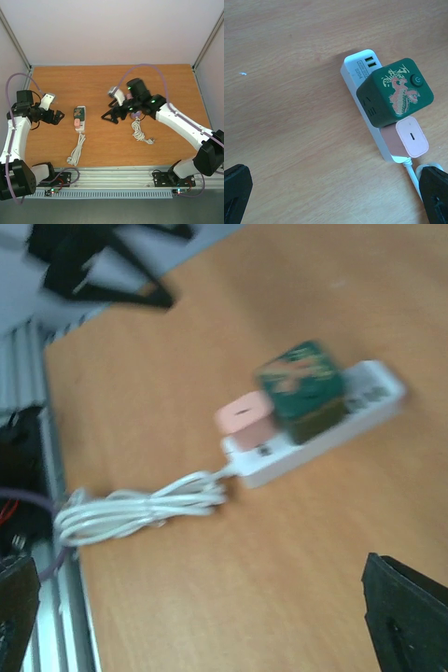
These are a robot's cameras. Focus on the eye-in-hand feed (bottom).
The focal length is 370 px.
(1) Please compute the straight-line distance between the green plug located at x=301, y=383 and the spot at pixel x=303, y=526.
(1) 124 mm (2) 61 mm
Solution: (1) 124 mm
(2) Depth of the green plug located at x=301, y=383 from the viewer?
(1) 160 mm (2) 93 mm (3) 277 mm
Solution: (3) 277 mm
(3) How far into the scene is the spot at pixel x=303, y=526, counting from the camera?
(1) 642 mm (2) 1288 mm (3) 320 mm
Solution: (3) 320 mm
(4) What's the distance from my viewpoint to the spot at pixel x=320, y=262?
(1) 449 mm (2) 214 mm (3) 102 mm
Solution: (1) 449 mm
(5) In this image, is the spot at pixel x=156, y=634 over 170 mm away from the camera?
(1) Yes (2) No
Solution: (1) Yes
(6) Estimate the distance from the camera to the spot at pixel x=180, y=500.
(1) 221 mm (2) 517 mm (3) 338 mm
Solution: (3) 338 mm
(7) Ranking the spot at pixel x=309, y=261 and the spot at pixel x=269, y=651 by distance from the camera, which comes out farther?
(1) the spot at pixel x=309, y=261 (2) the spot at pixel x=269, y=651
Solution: (1) the spot at pixel x=309, y=261
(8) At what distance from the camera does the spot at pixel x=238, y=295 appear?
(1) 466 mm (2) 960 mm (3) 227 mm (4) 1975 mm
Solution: (1) 466 mm
